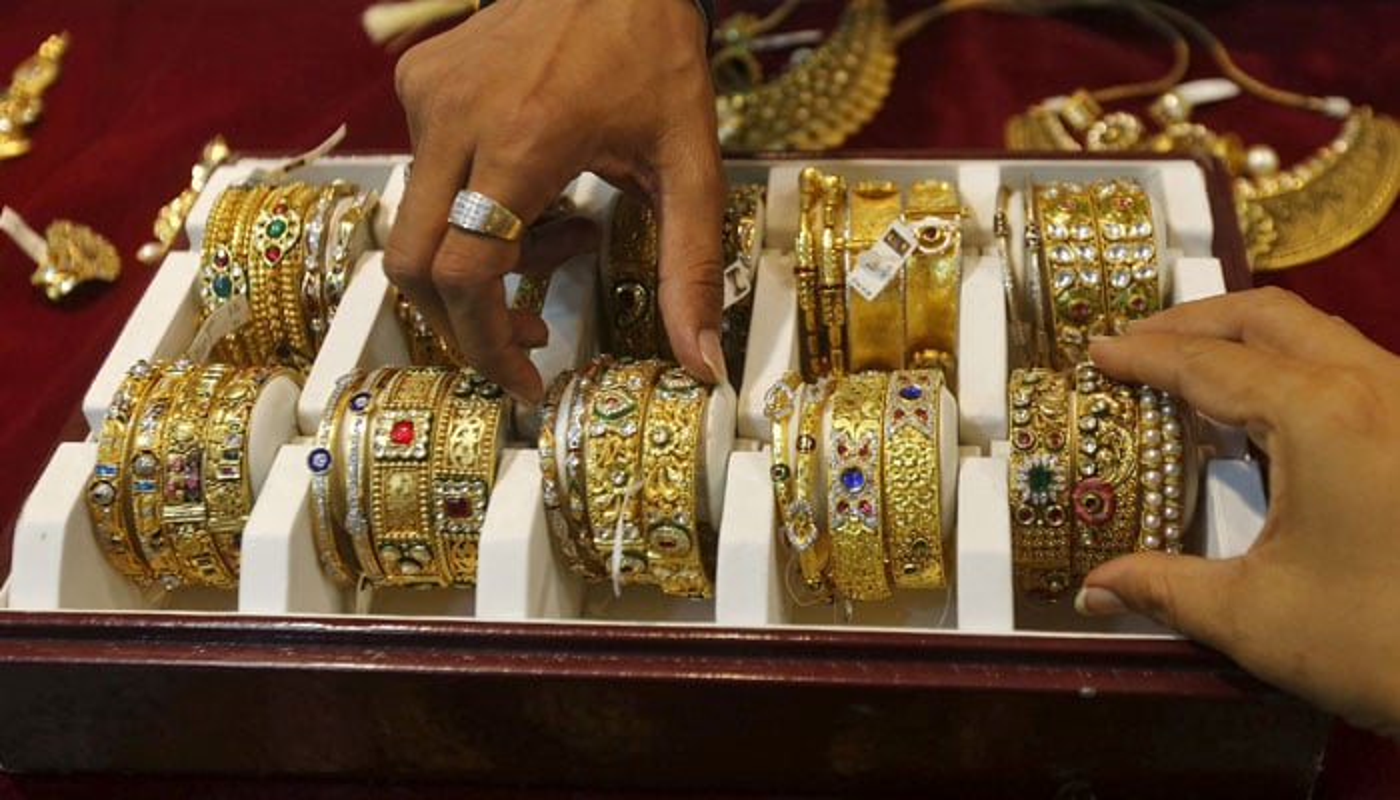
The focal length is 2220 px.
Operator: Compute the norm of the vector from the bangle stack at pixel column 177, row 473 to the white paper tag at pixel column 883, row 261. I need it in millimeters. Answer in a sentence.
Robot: The straight-line distance between the bangle stack at pixel column 177, row 473 and the white paper tag at pixel column 883, row 261 is 217 mm.
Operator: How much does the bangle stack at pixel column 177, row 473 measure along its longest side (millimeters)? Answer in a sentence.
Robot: From one end to the other, the bangle stack at pixel column 177, row 473 is roughly 65 mm.
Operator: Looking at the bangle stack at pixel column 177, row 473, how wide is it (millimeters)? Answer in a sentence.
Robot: In reality, the bangle stack at pixel column 177, row 473 is 45 mm wide.
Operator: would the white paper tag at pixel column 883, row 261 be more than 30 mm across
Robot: No.
